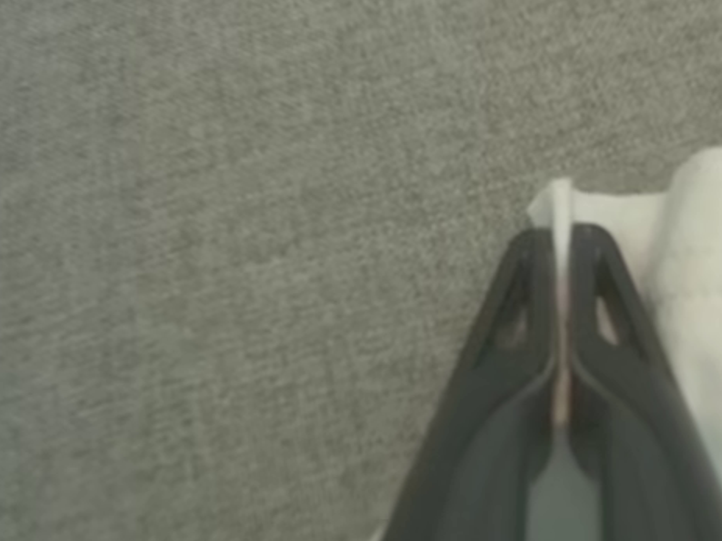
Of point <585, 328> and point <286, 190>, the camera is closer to point <585, 328>.
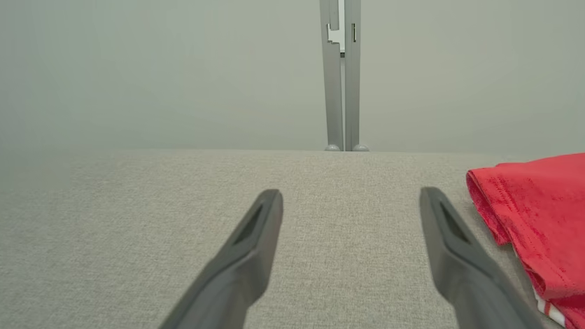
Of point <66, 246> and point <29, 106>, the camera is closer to point <66, 246>.
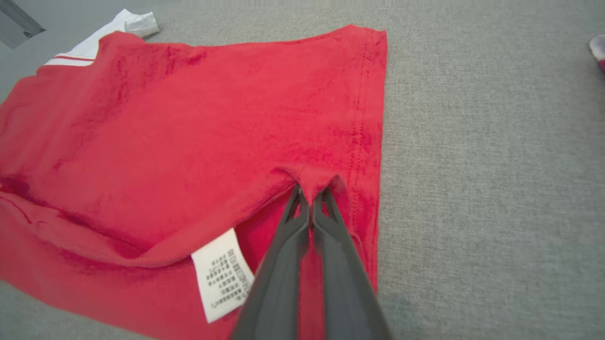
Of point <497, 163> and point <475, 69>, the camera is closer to point <497, 163>.
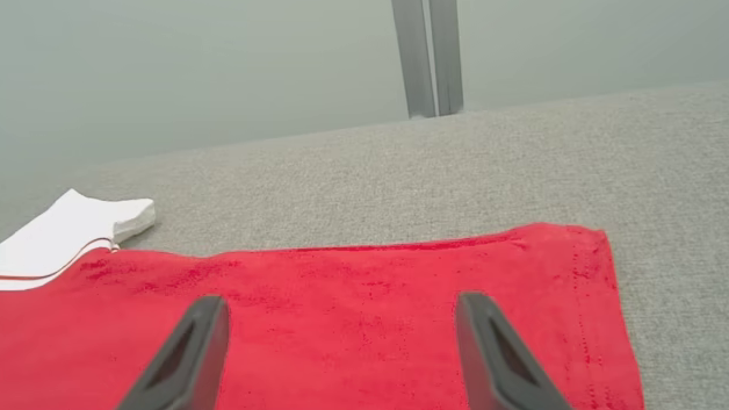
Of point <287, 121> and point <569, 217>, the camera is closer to point <569, 217>.
